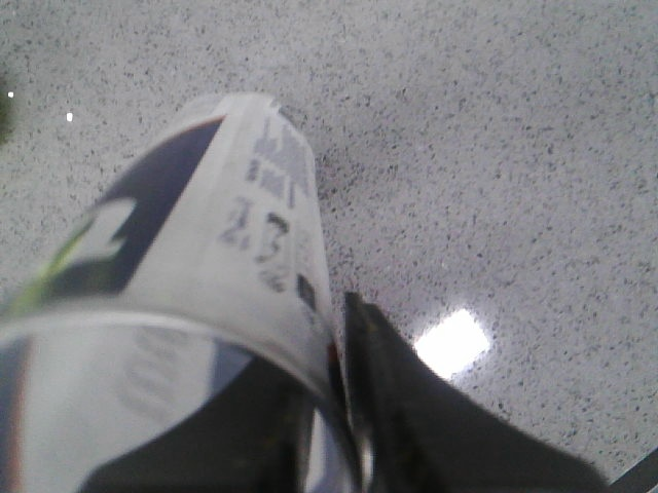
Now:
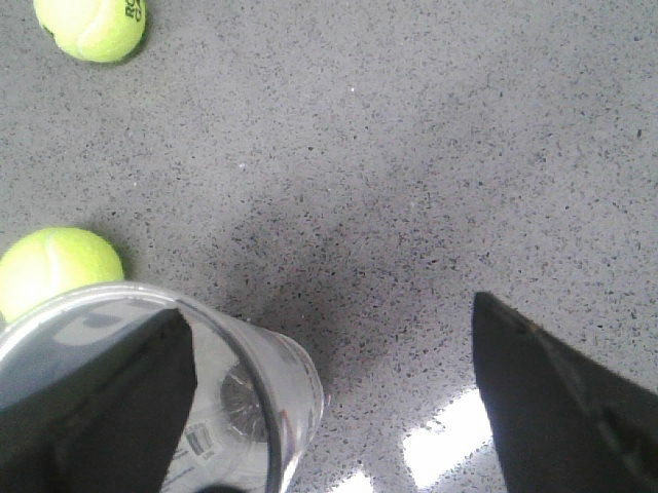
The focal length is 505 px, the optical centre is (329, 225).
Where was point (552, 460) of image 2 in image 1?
on the gripper
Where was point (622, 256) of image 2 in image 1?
[541, 90]
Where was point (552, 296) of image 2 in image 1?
[468, 132]
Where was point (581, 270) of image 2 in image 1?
[499, 105]
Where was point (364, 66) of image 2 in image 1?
out of view
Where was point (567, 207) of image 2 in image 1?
[487, 41]
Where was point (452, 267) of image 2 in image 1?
[366, 104]
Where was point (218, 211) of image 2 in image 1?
[108, 43]
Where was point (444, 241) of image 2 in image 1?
[358, 77]
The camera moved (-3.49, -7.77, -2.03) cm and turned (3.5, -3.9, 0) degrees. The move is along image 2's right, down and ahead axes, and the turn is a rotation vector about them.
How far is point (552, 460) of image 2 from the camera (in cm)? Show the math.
Match in image 1: it moves with the camera, so can't triangulate
Estimated depth ~ 8.3 cm
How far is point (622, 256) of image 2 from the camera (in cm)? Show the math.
Match in image 1: (541, 90)
Lens distortion: small
Corrected for the turn = (541, 90) rotated by (-3.5, 3.9, 0) degrees = (579, 119)
Shift in y = 119 - 256 = -137 px
Pixels from centre = 119 - 225 = -106 px
Depth = (focal length * move down - pixels from centre * move ahead) / shift = (505 * (-7.77) - (-106) * (-2.03)) / (-137) = (-3923.85 - 215.18) / (-137) = -4139.03 / (-137) = 30.2 cm
